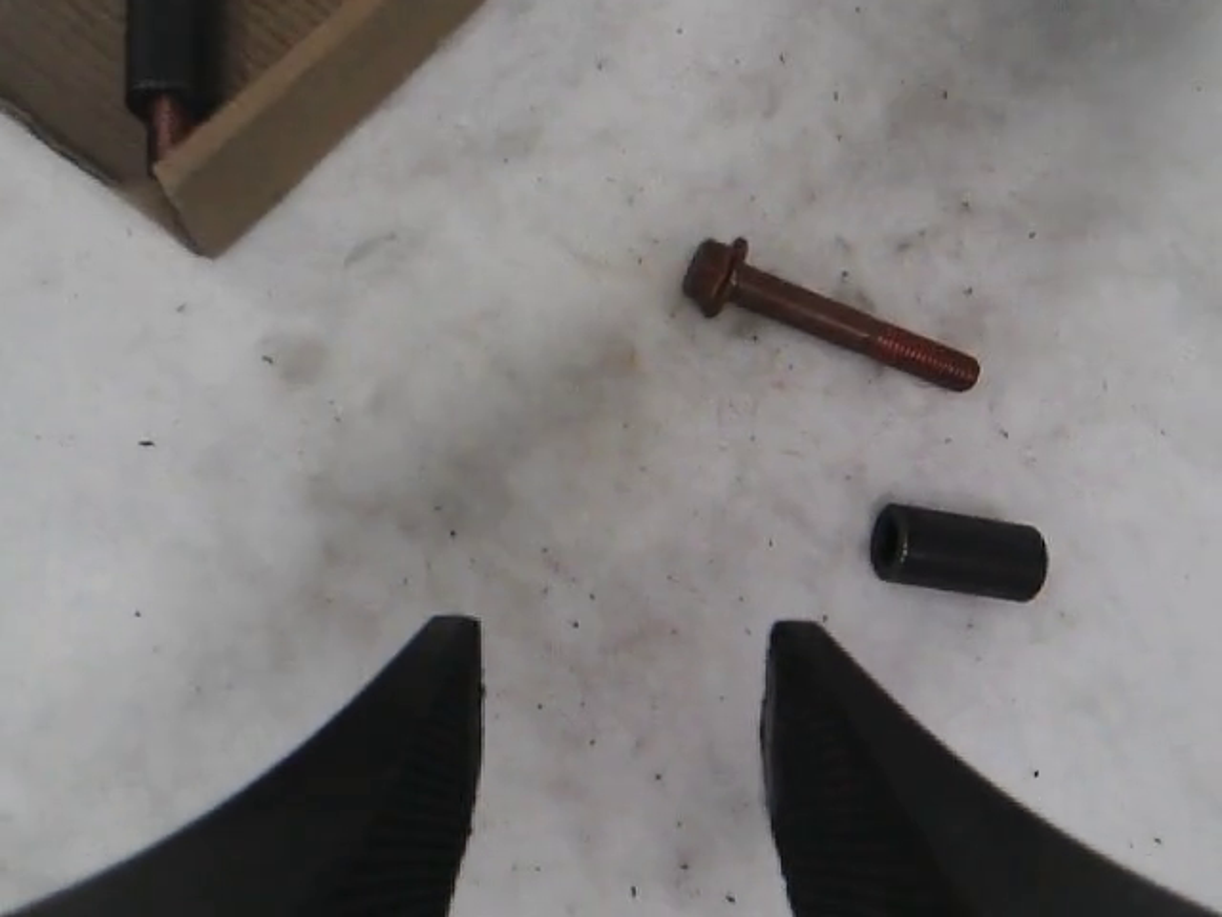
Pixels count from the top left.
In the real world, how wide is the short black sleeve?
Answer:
1.7 cm
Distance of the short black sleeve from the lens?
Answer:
20.6 cm
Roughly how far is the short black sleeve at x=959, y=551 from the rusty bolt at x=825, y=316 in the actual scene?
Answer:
6.0 cm
